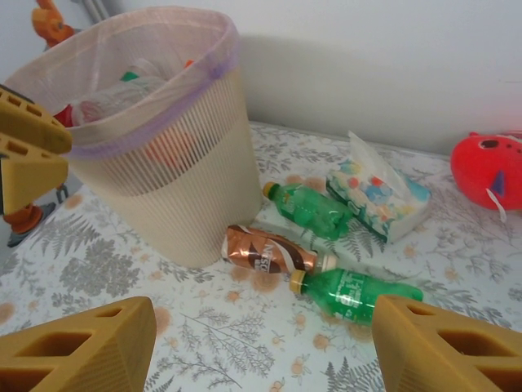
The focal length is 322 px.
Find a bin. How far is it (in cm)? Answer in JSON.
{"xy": [163, 163], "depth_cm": 34.0}
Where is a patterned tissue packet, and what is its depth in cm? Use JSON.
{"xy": [379, 192], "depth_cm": 46.4}
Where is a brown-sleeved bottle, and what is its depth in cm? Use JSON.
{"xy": [269, 252], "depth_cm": 44.5}
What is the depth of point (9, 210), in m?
0.18
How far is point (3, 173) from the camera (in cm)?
16.5
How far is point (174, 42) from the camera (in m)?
0.47
